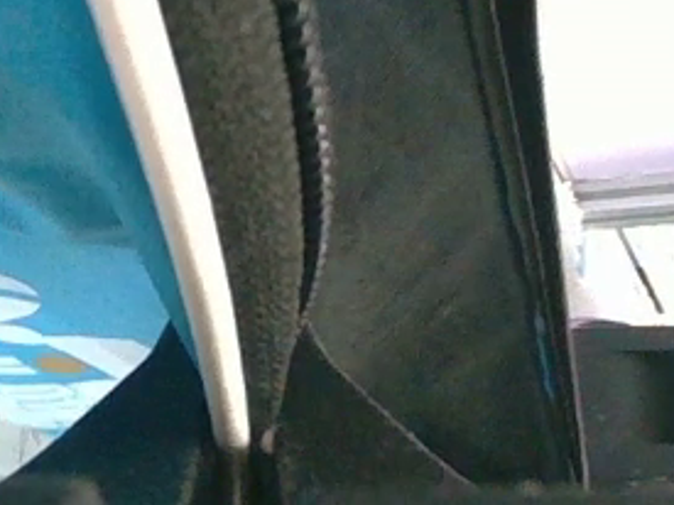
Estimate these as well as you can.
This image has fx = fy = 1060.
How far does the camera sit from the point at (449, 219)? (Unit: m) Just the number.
0.224
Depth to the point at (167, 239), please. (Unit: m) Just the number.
0.083
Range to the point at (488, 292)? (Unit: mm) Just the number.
236
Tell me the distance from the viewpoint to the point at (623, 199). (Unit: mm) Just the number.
866
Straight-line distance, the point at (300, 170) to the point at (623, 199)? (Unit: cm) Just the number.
81.6
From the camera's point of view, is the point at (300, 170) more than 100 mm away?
no
